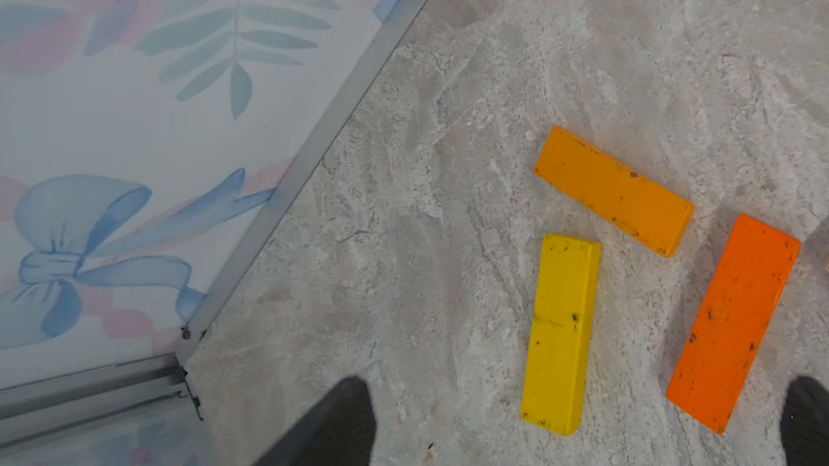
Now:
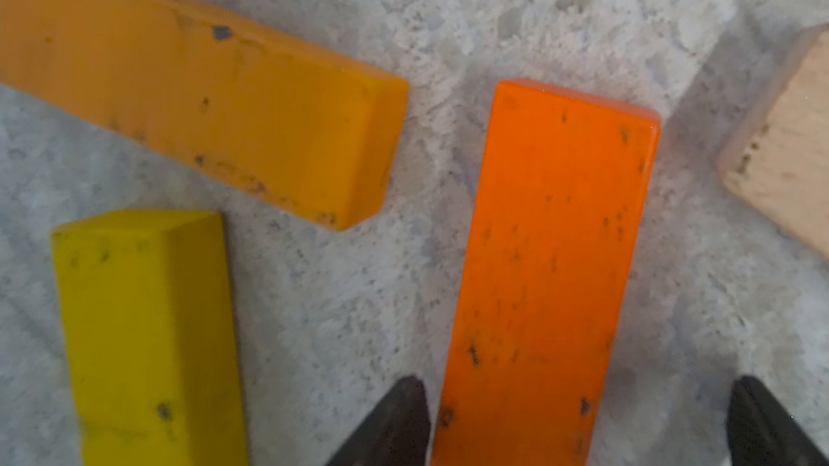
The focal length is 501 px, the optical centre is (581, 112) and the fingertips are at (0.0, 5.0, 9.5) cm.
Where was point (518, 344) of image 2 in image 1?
[728, 314]
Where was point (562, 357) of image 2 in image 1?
[746, 324]
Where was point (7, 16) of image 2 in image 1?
[547, 151]
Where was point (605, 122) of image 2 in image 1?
[779, 237]
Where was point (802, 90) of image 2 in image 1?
out of view
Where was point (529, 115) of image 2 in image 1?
[749, 228]
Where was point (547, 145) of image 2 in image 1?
[756, 240]
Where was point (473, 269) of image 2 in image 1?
[715, 281]
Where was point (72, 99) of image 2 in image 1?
[566, 186]
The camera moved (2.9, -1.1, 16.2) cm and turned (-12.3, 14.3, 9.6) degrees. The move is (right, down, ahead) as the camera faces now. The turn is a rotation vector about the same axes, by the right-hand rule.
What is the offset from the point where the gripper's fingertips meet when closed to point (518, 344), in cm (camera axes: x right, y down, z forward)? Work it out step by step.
Same point in image 1: (728, 314)
Lens distortion: small, but non-square pixels can throw off triangulation
Depth by eye: about 8.9 cm
Right of the camera: about -1.1 cm
Down from the camera: about 3.8 cm
Offset = (right, down, depth) - fingertips = (-1.1, 3.8, 8.9) - (0.0, 5.0, 9.5) = (-1.1, -1.2, -0.6) cm
Between the fingers? maybe
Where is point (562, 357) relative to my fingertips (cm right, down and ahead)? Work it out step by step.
Same point in image 1: (746, 324)
Lens distortion: small, but non-square pixels can throw off triangulation
Depth by eye: about 8.7 cm
Right of the camera: about -0.3 cm
Down from the camera: about 4.0 cm
Offset = (right, down, depth) - fingertips = (-0.3, 4.0, 8.7) - (0.0, 5.0, 9.5) = (-0.3, -1.0, -0.8) cm
Between the fingers? maybe
